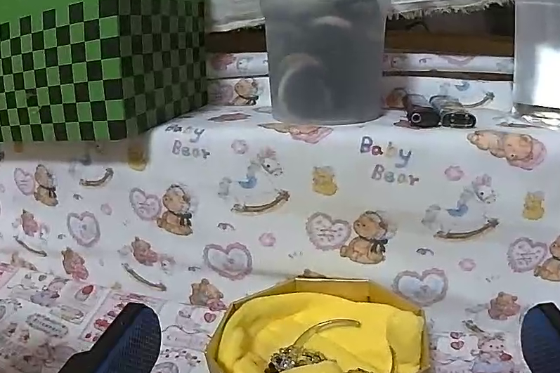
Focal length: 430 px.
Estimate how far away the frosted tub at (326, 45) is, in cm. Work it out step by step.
Real size ≈ 7.8 cm
Edges: (266, 44), (383, 44)
Size in the image = 383 − 266 = 117 px
Depth = focal length × real size / size in the image = 430 × 7.8 / 117 = 28.7 cm
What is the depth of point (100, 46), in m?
0.230
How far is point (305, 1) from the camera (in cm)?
25.2
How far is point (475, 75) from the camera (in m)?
0.363
